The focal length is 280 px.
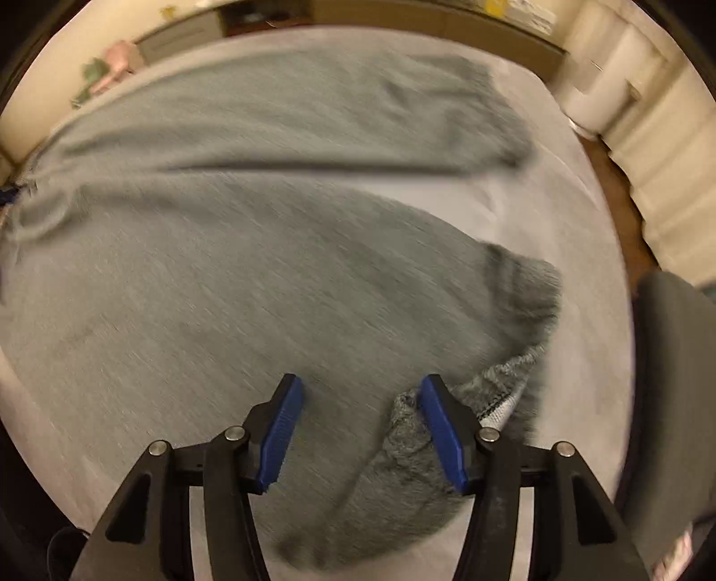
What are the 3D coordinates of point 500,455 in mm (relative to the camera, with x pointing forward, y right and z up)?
(64, 41, -44)

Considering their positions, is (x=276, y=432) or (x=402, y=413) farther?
(x=402, y=413)

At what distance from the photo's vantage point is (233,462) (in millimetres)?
63

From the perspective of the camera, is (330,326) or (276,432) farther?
(330,326)

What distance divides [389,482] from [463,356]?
6.9cm

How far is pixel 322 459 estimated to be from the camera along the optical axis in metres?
0.11

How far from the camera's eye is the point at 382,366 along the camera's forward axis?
0.12 m

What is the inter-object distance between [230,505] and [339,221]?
13.0cm

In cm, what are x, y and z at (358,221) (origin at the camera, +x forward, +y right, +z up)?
(13.9, 0.0, 4.3)

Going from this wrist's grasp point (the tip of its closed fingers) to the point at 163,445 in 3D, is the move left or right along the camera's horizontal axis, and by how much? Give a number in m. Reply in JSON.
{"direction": "left", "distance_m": 0.063}

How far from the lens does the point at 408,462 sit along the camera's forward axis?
0.11 metres

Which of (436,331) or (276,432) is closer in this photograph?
(276,432)

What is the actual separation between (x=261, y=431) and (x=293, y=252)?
87 millimetres

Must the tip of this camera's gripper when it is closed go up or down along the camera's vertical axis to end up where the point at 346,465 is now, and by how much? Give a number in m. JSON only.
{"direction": "down", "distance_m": 0.037}

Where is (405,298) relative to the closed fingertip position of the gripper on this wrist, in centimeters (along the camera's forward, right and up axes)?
(0.2, 2.2, 3.9)

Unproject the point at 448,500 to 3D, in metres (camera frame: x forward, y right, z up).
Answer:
(0.103, 0.043, -0.094)

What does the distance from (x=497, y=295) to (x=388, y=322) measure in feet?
0.20

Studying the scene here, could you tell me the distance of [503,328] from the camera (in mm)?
128

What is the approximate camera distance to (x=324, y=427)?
0.12 meters

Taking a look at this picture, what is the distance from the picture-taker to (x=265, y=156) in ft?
0.50

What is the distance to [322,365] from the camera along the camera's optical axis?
122 mm

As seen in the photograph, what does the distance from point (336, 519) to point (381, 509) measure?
0.074ft

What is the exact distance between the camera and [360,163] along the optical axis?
0.507 feet

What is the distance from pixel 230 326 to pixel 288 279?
0.04 m

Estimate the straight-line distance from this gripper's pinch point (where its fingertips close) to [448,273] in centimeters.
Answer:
6.9
